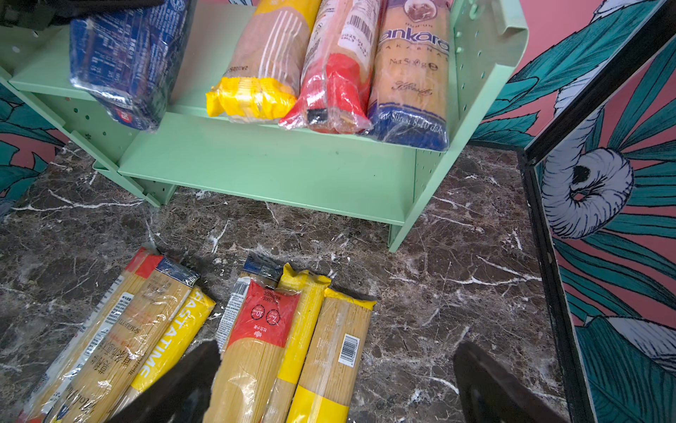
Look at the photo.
Q1. The blue pack at (127, 47) would fall on which page of a book spread, right or left, if the image is printed mirrored?
A1. right

Q2. To approach the blue pack at (127, 47), should a gripper at the image's centre head left or right in the picture?
A2. left

